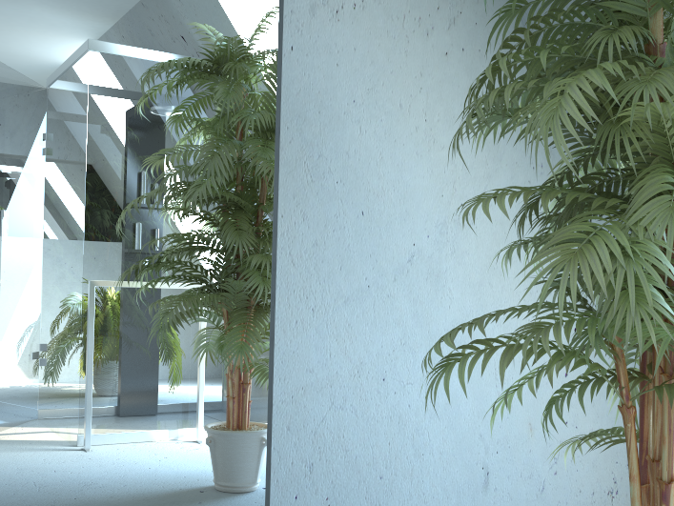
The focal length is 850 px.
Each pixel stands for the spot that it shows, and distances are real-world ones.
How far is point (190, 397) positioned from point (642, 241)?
1356 millimetres

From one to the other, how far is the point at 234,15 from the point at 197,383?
104cm

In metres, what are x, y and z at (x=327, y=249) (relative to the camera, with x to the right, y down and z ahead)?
(-0.03, -0.01, 2.53)

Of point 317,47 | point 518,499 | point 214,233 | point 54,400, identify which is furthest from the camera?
point 518,499

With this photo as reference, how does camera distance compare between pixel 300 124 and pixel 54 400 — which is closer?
pixel 54 400

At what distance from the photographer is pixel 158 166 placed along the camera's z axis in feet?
7.52

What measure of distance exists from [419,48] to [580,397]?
4.57 ft

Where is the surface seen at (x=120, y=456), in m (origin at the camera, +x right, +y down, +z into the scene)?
(-0.57, 0.54, 2.22)

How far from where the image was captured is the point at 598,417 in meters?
3.09

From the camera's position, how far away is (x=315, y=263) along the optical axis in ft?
8.23

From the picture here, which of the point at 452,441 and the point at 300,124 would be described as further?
the point at 452,441

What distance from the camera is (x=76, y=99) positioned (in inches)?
86.1

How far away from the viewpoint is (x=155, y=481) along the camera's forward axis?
2.26m

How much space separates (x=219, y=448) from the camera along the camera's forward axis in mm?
2356

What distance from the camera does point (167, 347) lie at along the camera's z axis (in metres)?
2.29

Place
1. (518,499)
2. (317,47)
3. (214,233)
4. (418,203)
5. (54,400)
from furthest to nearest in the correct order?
(518,499)
(418,203)
(317,47)
(214,233)
(54,400)

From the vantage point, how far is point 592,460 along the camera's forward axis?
10.1 ft

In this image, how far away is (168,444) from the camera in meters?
2.28

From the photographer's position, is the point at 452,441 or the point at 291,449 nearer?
the point at 291,449

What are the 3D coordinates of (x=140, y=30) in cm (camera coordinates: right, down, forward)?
(-52, -59, 228)

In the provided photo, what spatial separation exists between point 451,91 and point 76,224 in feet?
4.22

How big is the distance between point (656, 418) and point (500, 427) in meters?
1.18

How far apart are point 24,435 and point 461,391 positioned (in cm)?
137
